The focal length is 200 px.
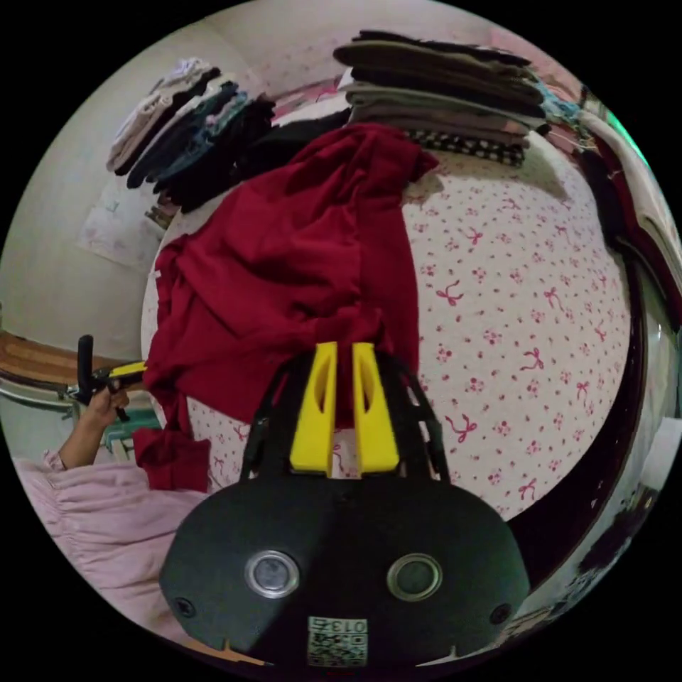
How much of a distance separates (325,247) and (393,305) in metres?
0.114

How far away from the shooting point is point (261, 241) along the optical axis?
274mm

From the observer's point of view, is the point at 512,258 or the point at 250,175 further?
the point at 250,175

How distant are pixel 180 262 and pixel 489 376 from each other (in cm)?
61.1

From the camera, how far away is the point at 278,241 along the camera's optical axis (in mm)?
255

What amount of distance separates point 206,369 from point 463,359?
36.3cm

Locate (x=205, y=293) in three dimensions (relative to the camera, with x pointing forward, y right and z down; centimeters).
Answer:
(30.3, -24.8, -9.5)

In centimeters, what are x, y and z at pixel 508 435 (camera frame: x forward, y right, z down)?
(15.3, 17.4, 9.5)

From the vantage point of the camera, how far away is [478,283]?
18.9 cm

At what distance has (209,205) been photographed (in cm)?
42.9

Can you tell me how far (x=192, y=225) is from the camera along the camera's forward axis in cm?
43.7

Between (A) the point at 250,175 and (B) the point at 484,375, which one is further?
(A) the point at 250,175

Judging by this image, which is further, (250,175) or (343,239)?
(250,175)

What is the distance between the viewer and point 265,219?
291 mm

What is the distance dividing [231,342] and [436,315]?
0.907ft

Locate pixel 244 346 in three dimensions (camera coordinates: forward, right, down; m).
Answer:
(0.258, -0.138, 0.001)

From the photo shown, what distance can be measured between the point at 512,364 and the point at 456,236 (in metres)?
0.167

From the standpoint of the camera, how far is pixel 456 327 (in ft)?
0.626

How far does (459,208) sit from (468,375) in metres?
0.225

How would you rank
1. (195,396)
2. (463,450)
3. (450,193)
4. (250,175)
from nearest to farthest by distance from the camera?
(463,450) → (450,193) → (195,396) → (250,175)

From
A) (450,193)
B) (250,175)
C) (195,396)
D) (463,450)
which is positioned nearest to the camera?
(463,450)

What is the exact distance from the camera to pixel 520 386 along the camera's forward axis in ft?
0.518

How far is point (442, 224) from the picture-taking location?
0.213 m
